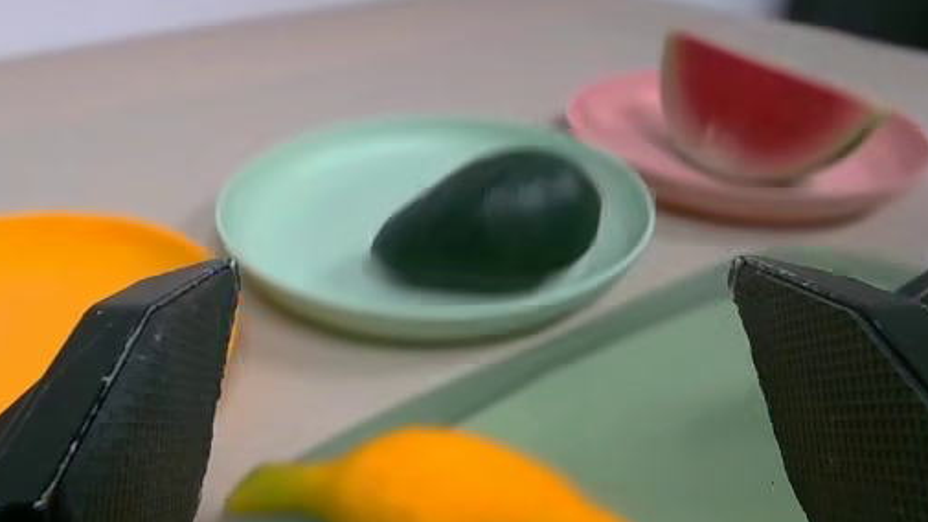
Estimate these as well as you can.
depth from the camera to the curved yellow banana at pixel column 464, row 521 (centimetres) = 16
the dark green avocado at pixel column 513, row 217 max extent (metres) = 0.08
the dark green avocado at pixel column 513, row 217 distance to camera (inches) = 11
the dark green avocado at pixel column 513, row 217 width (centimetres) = 6
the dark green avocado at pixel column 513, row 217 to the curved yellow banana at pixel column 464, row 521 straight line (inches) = 6
